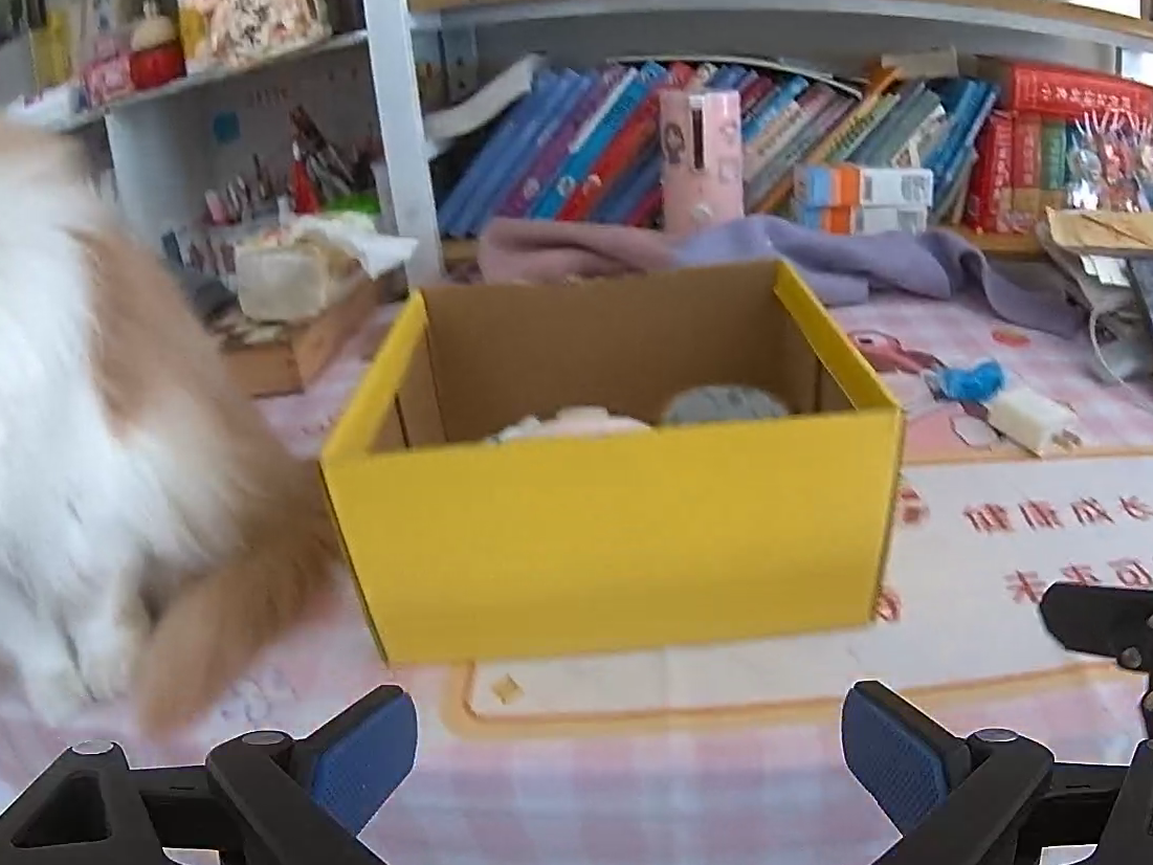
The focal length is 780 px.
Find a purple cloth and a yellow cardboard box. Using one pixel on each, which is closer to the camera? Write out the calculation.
Purple cloth: pixel (934, 263), depth ≈ 72.5 cm
Yellow cardboard box: pixel (713, 532), depth ≈ 32.4 cm
Comparison: 32.4 < 72.5
Answer: yellow cardboard box
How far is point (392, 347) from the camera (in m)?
0.399
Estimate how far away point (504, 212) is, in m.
0.844
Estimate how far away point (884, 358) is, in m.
0.628
